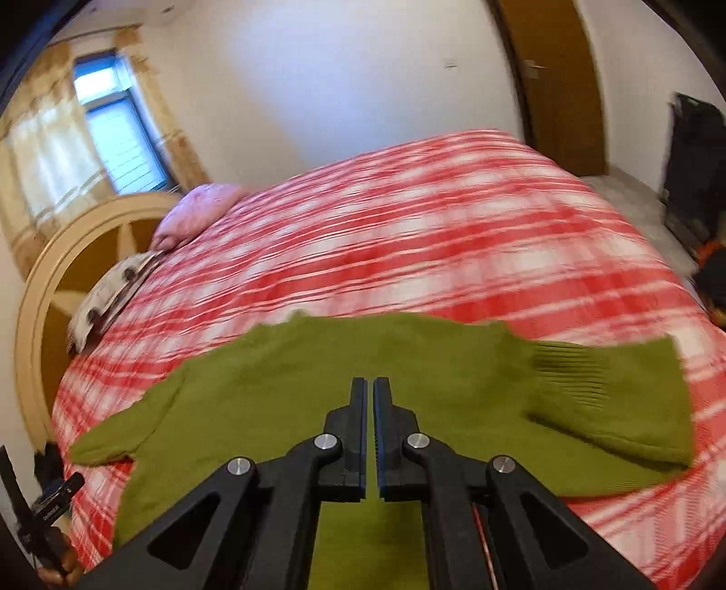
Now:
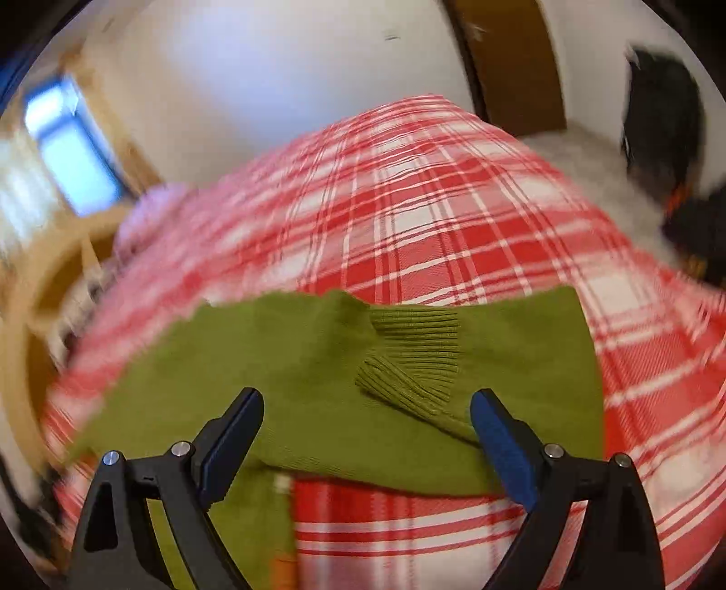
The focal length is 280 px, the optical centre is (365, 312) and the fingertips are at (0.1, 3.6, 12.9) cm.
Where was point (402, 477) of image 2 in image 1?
[570, 485]
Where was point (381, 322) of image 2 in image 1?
[542, 355]
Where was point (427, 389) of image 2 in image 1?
[587, 413]
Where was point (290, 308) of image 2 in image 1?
[435, 331]
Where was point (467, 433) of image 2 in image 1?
[619, 446]
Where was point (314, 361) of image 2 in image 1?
[478, 387]
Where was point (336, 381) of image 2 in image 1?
[504, 406]
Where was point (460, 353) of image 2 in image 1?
[606, 384]
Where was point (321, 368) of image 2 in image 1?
[486, 394]
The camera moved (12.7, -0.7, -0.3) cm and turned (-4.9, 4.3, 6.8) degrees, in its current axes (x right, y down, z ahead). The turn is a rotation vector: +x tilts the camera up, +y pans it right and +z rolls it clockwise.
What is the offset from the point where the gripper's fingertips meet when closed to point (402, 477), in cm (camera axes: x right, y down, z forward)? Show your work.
Same point in image 1: (570, 485)
Lens distortion: too large to triangulate
Depth ≈ 14.9 cm
Right of the camera ≈ 2.2 cm
Down from the camera ≈ 10.1 cm
From the fingertips = (right, down, depth) − fingertips = (2.2, 10.1, 14.9) − (0.1, 3.6, 12.9) = (2.1, 6.5, 2.0) cm
Between the fingers? no
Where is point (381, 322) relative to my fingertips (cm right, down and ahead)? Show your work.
Same point in image 1: (542, 355)
Lens distortion: too large to triangulate
Depth ≈ 22.5 cm
Right of the camera = (x − centre x) × depth ÷ focal length = (381 − 365) × 22.5 ÷ 280 = 1.3 cm
Down from the camera = (y − centre y) × depth ÷ focal length = (322 − 312) × 22.5 ÷ 280 = 0.8 cm
From the fingertips = (right, down, depth) − fingertips = (1.3, 0.8, 22.5) − (0.1, 3.6, 12.9) = (1.2, -2.8, 9.6) cm
Between the fingers? no
